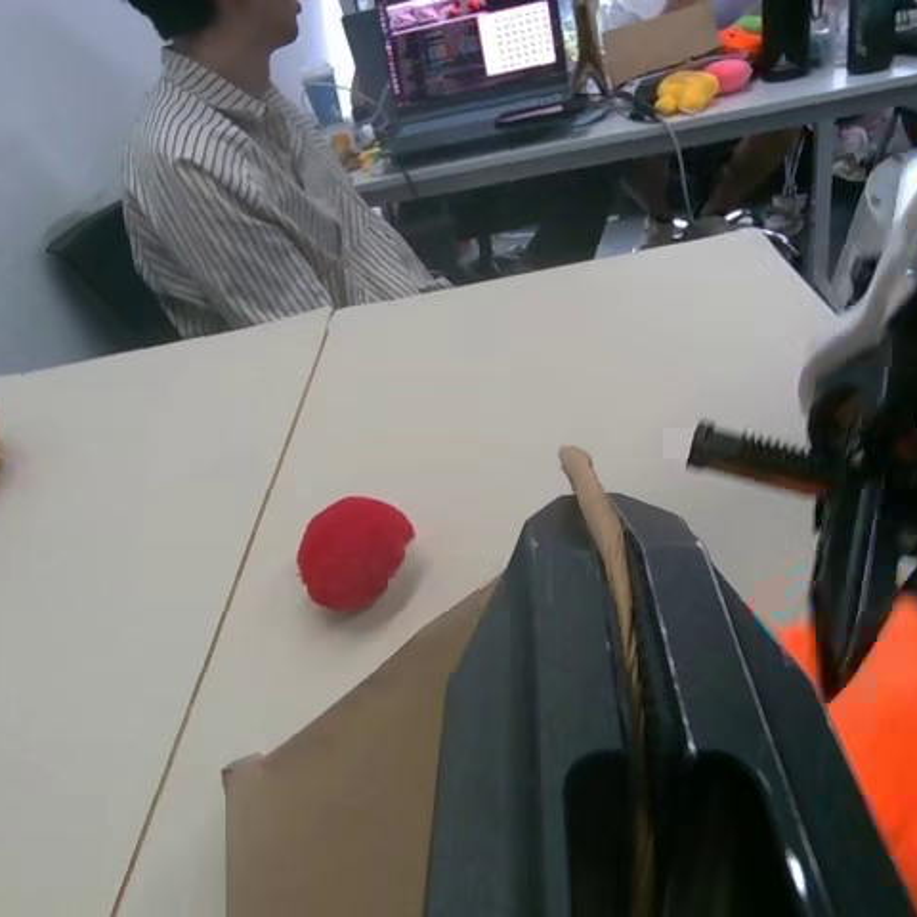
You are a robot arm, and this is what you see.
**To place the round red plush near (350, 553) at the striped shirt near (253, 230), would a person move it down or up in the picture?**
up

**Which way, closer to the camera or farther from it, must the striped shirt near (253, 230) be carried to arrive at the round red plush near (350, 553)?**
closer

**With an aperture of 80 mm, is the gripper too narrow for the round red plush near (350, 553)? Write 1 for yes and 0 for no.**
0

